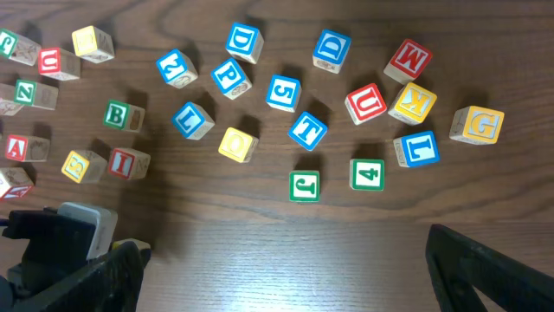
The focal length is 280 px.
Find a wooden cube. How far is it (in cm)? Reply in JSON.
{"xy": [83, 168], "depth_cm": 32.9}
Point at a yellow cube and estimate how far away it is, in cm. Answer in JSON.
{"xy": [414, 102], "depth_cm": 27.1}
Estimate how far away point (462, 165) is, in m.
0.29
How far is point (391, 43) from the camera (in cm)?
30.4
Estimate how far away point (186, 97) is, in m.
0.34
